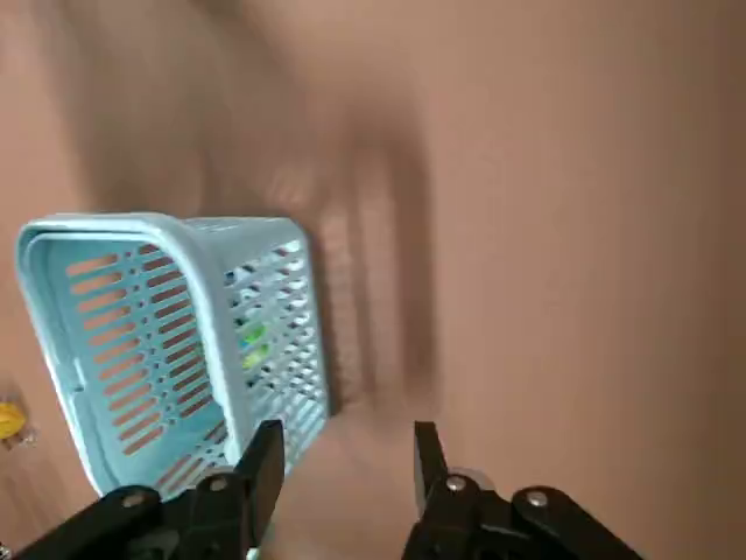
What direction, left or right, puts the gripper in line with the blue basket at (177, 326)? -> I'd say left.
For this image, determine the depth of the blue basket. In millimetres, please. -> About 536mm from the camera.
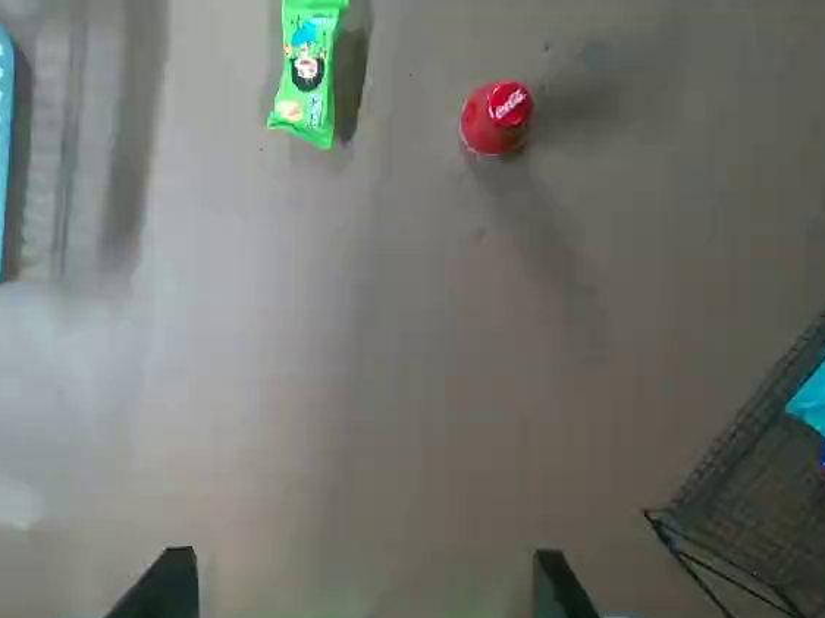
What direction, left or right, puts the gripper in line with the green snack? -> I'd say left.
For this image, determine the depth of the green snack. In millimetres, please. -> About 488mm from the camera.
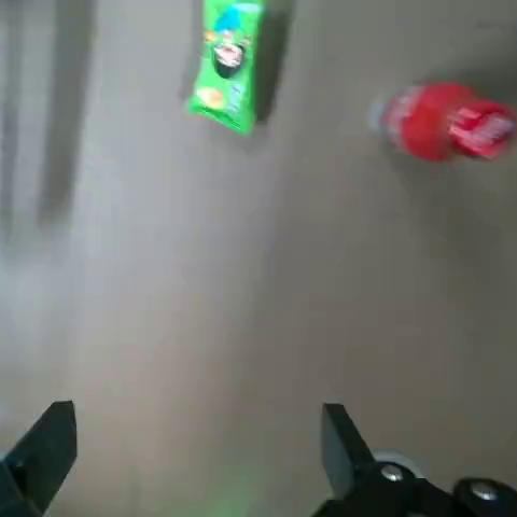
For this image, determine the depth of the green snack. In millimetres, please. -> About 372mm from the camera.
